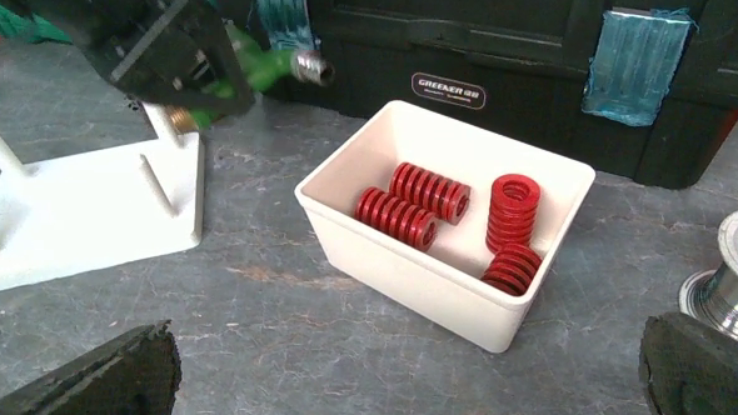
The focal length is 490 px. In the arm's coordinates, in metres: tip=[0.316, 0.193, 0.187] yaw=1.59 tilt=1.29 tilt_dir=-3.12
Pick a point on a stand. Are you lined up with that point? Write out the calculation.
Stand: at (81, 219)
Going straight down, the gripper lands: below the picture
Offset right in the picture ≈ -0.235 m
Offset up in the picture ≈ 0.188 m
Picture right, in the arm's axes = (cos(yaw), sin(yaw)) = (cos(1.59), sin(1.59)) = (-0.019, 1.000)
Picture up, in the arm's axes = (-sin(yaw), cos(yaw)) = (-1.000, -0.019)
Move = offset right × picture right + offset up × picture up = -0.235 × (-0.019, 1.000) + 0.188 × (-1.000, -0.019) = (-0.184, -0.239) m
Goal = tip + move = (0.316, 0.193) + (-0.184, -0.239) = (0.132, -0.046) m
Length of the move = √((-0.184)² + (-0.239)²) = 0.302 m
Lined up (within 0.02 m)? 0.302 ≥ 0.02, so no
